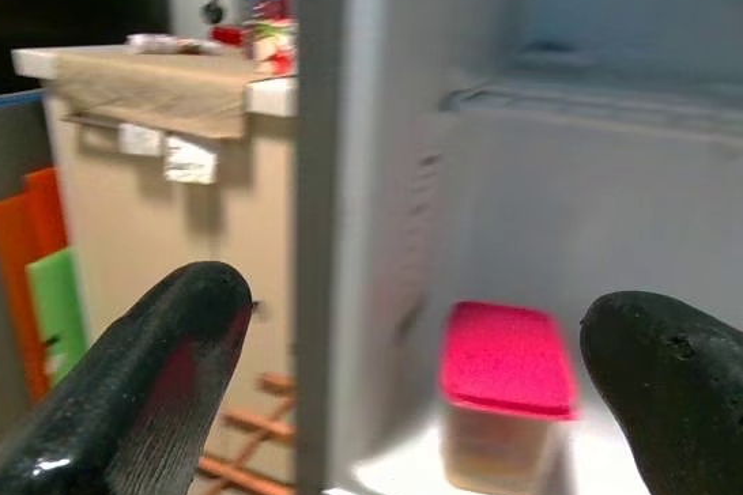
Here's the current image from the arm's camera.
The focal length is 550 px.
How long do you think the pink-lidded container at x=506, y=381 is (inches)? Answer in JSON. -> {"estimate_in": 3.9}
How about the pink-lidded container at x=506, y=381, does it exceed 5.4 inches across? Answer in JSON. -> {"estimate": false}
How far are the pink-lidded container at x=506, y=381 and the pink lid at x=504, y=351 from each other (inches)? Answer in JSON. -> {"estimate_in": 0.9}
